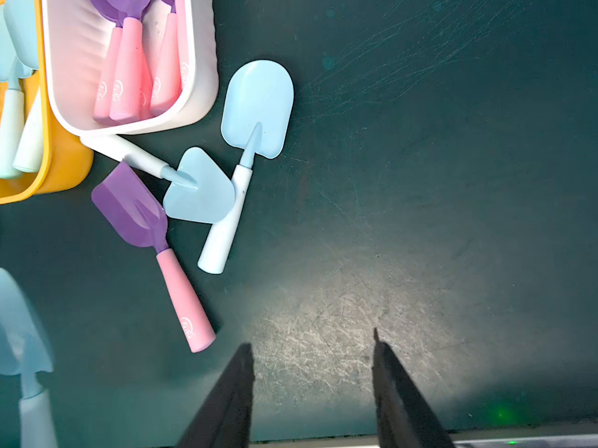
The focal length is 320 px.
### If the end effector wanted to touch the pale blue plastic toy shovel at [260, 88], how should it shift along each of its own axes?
4.7 centimeters to the left, 3.1 centimeters up, 26.1 centimeters forward

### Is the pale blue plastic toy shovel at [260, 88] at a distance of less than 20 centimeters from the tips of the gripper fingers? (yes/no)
no

